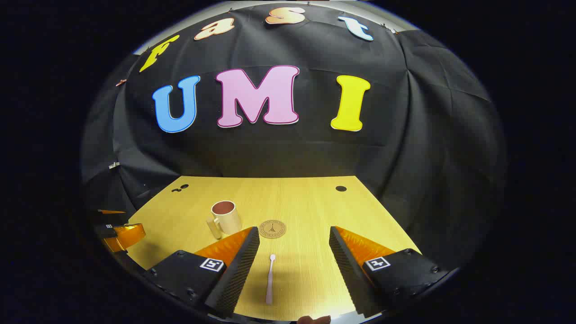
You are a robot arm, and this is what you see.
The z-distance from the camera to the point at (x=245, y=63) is 44.7 cm.
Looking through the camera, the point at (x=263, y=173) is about 75.2 cm away.
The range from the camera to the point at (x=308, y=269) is 25.8 cm.
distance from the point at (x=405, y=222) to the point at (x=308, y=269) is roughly 72.7 cm
